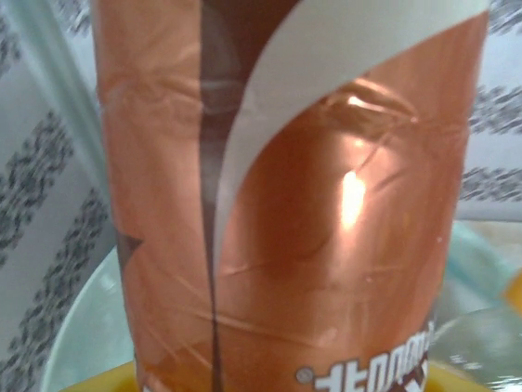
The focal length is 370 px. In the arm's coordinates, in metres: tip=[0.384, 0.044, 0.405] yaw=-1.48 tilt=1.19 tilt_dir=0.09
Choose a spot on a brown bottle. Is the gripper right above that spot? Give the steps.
Brown bottle: pixel (299, 214)
Going straight down, the gripper lands at: (278, 359)
Offset right in the picture ~ 0.003 m
Offset up in the picture ~ -0.001 m
Picture right, in the arm's axes = (cos(yaw), sin(yaw)) = (cos(-1.48), sin(-1.48)) = (0.091, -0.996)
Picture up, in the arm's axes = (-sin(yaw), cos(yaw)) = (0.996, 0.091)
Move = offset right * picture right + offset up * picture up = 0.003 * (0.091, -0.996) + (-0.001) * (0.996, 0.091) = (-0.001, -0.003) m
Goal = tip + move = (0.384, 0.044) + (-0.001, -0.003) = (0.383, 0.041) m
Distance to move = sqrt((-0.001)**2 + (-0.003)**2) = 0.003 m
Lined up (within 0.02 m)? 0.003 < 0.02, so yes
